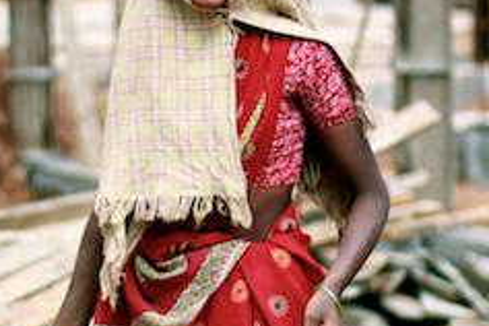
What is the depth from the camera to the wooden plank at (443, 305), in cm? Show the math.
Edges: (419, 294), (475, 316)
Real size across the line of sight ≈ 19.8 cm
Size in the image = √((475 − 419)² + (316 − 294)²) = 60 px
Focal length ≈ 1980 px
Distance from the camera = focal length × real size / size in the image = 1980 × 19.8 / 60 = 653.4 cm
